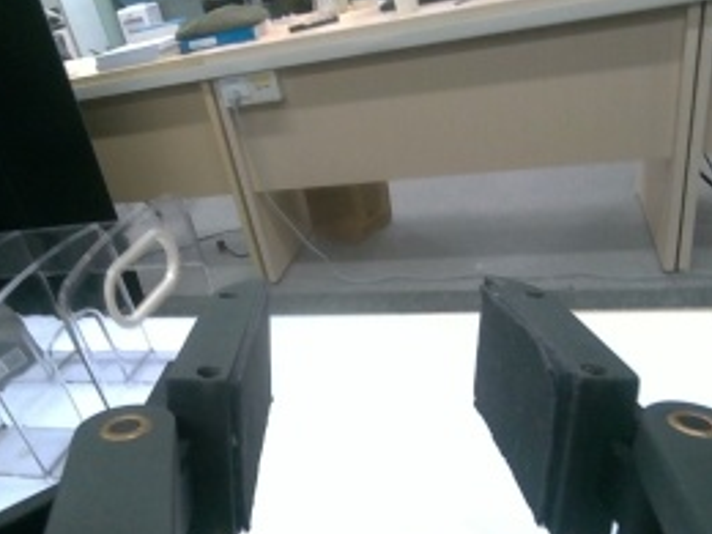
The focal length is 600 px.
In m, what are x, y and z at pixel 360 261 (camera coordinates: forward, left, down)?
(2.006, -0.011, -0.017)

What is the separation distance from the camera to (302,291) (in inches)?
74.73

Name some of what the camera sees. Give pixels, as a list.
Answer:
- rack (72, 340)

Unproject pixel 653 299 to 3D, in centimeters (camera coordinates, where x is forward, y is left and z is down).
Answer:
(153.9, -74.6, 8.4)

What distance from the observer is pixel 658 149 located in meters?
1.494

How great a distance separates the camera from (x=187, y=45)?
1713mm

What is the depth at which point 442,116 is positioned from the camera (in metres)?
1.552

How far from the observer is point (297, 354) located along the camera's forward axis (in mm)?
464

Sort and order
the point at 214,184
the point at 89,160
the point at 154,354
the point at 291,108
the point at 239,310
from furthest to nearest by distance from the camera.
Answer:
the point at 214,184
the point at 291,108
the point at 89,160
the point at 154,354
the point at 239,310

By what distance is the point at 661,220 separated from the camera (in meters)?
1.656

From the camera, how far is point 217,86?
163.6cm

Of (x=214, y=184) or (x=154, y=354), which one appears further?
(x=214, y=184)

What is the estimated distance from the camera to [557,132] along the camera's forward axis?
151.8 cm

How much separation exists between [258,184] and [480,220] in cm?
80.2

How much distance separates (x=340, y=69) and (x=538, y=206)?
3.111ft

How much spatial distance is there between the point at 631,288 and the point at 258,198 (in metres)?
1.089

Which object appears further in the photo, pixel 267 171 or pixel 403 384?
pixel 267 171

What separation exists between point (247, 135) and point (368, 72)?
1.312 feet
